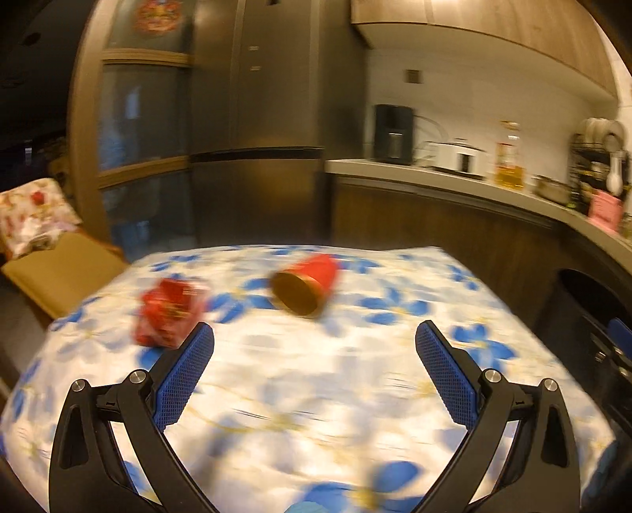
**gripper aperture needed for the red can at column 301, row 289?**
roughly 80mm

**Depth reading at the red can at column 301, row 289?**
roughly 287mm

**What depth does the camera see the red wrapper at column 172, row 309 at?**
roughly 195mm

